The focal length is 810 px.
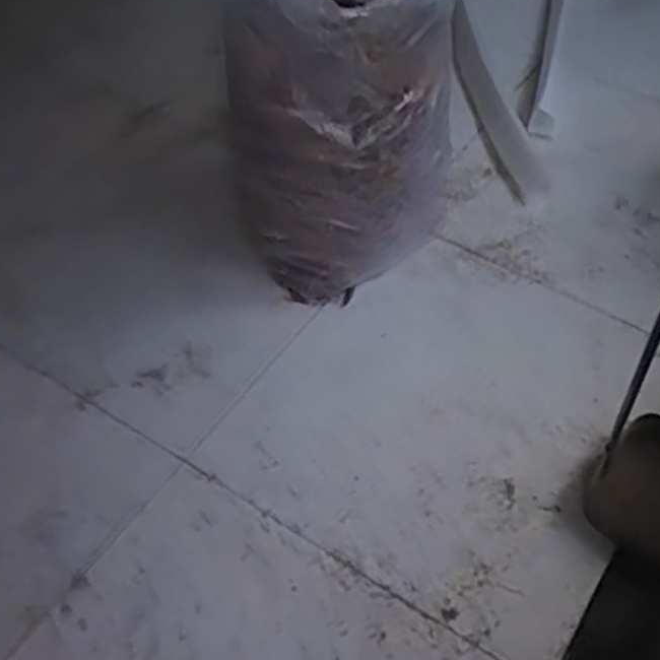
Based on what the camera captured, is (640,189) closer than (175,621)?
No

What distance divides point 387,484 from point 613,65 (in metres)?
1.430

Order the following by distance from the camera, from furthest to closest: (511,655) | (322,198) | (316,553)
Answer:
(322,198) → (316,553) → (511,655)

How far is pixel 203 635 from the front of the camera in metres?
1.402

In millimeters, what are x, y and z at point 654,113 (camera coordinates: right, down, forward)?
(883, -591, 2138)

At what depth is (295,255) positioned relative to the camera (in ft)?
5.761

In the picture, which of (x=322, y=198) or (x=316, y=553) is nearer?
(x=316, y=553)

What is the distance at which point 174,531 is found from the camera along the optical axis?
152.1cm

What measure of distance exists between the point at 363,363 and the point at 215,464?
35.9cm

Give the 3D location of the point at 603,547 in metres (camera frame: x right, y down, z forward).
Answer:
(0.478, 0.381, 1.384)

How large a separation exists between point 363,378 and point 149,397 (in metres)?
0.427

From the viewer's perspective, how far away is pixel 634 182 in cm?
195.1

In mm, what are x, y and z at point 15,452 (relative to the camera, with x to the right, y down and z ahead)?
(-616, 242, 1682)

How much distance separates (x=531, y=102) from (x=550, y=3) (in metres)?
0.489

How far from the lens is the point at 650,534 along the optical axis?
1.361m

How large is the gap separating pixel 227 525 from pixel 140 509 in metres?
0.166

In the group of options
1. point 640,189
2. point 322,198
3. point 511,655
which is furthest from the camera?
point 640,189

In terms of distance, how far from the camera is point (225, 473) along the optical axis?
1583mm

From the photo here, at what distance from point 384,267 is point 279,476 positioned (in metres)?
0.543

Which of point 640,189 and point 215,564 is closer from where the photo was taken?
point 215,564

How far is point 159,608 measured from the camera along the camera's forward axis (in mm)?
1440

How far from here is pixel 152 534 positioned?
151.8 cm

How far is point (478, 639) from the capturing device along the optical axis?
1355mm
